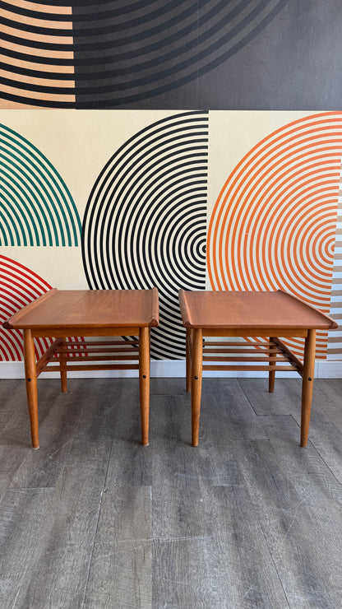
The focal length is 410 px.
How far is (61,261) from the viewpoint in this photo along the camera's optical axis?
268 centimetres

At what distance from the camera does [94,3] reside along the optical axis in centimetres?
237

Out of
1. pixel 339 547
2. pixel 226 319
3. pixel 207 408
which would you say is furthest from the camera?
pixel 207 408

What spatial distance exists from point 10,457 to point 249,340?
5.32 feet

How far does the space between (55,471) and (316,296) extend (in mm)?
1935

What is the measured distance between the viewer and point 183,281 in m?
2.73

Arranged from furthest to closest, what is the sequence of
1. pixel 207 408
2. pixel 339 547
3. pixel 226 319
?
1. pixel 207 408
2. pixel 226 319
3. pixel 339 547

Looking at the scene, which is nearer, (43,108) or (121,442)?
(121,442)

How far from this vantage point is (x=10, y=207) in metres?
2.62

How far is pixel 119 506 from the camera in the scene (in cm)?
159

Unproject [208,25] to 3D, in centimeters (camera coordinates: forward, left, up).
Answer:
(242, -22, 163)

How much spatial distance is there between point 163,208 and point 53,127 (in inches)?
32.5

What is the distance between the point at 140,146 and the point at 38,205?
74 cm

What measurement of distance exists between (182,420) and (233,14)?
2.34 m

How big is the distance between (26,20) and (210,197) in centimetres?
147

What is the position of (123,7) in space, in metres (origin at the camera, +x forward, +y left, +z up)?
(2.38, 0.27, 1.70)

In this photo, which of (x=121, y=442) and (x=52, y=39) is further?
(x=52, y=39)

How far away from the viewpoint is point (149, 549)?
138 cm

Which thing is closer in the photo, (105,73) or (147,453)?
(147,453)

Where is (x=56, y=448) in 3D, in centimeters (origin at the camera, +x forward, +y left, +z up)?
(198, 55, -69)

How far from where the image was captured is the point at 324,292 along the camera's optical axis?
277 cm

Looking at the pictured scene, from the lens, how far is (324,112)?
8.26 feet

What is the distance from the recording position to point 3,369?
2799 millimetres
